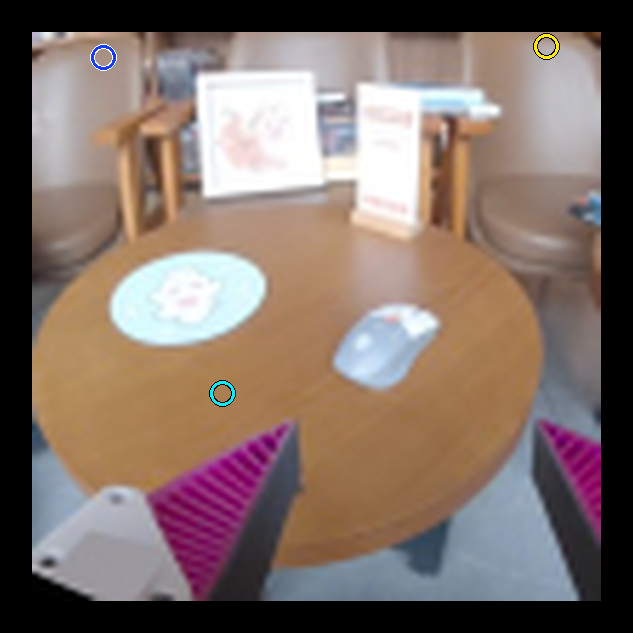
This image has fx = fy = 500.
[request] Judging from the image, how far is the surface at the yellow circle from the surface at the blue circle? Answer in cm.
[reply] ~130.1 centimeters
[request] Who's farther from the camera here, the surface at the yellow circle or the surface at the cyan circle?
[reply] The surface at the yellow circle, I'd say.
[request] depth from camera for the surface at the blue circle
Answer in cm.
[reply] The camera is 122.1 centimeters from the surface at the blue circle.
